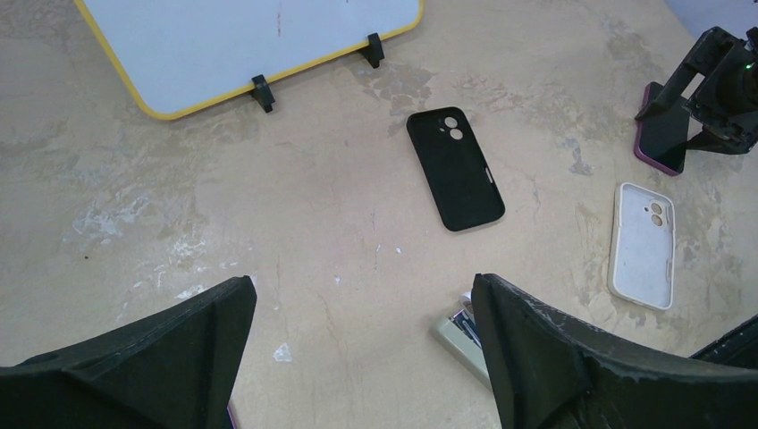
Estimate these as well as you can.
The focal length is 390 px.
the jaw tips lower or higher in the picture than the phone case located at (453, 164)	lower
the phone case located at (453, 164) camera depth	45.1 cm
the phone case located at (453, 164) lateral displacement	right: 8.9 cm
